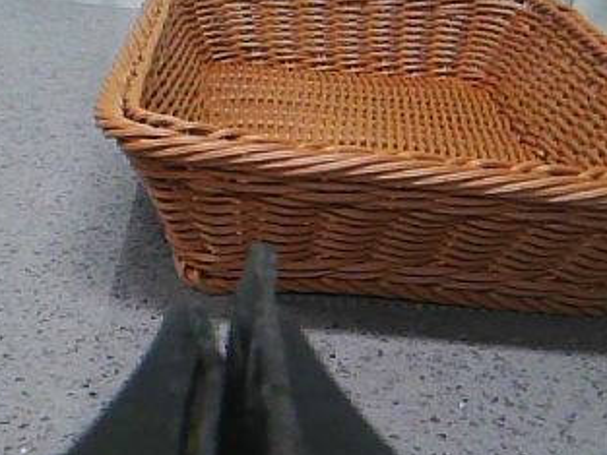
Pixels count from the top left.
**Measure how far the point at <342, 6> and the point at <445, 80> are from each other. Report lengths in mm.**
Going straight from the point at <342, 6> to the point at <445, 80> covers 80 mm.

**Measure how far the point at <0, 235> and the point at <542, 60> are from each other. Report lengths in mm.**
Going straight from the point at <0, 235> to the point at <542, 60> covers 325 mm.

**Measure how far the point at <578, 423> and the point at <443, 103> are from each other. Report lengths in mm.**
Going straight from the point at <578, 423> to the point at <443, 103> covers 296 mm.

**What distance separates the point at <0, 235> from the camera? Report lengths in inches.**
Seen from the camera, the point at <0, 235> lies at a depth of 14.4 in.

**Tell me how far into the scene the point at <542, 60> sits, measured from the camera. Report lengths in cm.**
The distance between the lens and the point at <542, 60> is 54.5 cm.

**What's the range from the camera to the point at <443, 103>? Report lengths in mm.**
From where the picture was taken, the point at <443, 103> is about 564 mm away.

